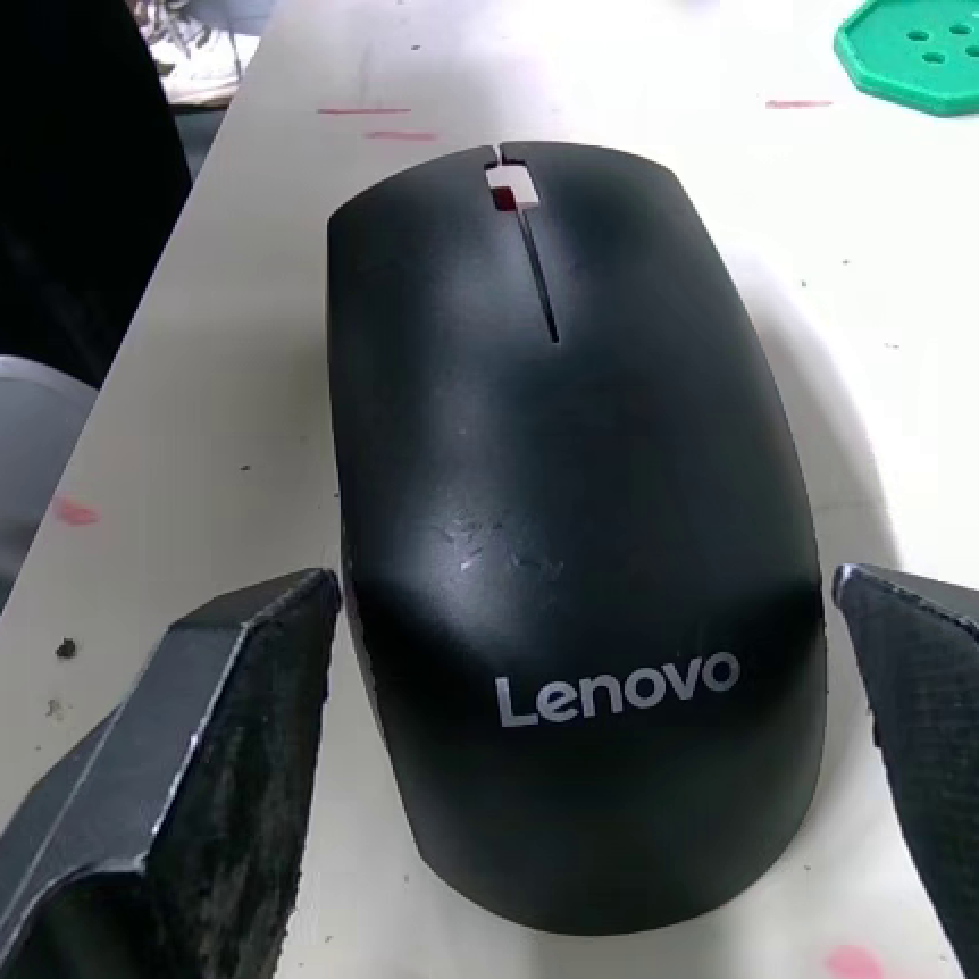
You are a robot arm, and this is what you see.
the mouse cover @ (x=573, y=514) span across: 2.4 inches.
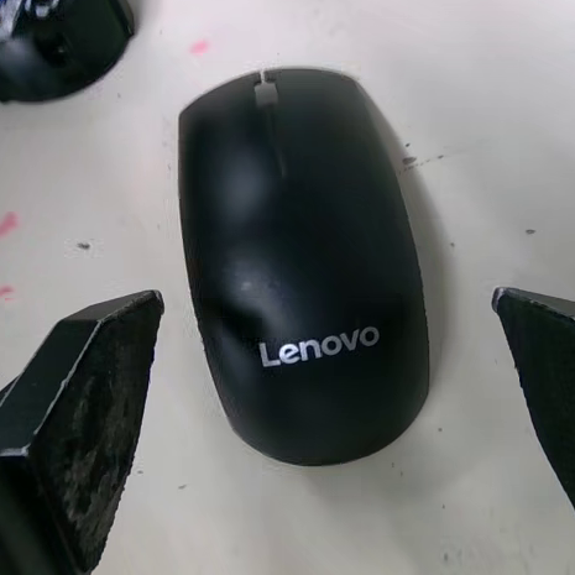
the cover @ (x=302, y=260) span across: 2.3 inches.
